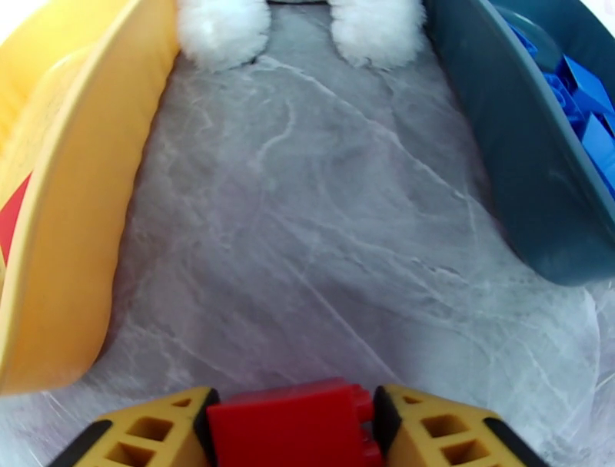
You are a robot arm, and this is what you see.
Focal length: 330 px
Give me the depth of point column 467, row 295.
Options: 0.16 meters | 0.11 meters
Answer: 0.11 meters
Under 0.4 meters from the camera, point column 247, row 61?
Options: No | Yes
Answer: Yes
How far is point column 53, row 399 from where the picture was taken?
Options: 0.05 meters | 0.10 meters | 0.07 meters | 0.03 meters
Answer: 0.10 meters
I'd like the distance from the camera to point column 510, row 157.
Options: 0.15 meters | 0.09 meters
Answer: 0.09 meters
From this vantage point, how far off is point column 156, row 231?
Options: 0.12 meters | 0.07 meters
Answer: 0.12 meters
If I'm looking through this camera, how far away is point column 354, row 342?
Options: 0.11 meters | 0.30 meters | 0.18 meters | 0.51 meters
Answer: 0.11 meters
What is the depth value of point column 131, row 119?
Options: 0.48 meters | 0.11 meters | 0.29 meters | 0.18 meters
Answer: 0.11 meters
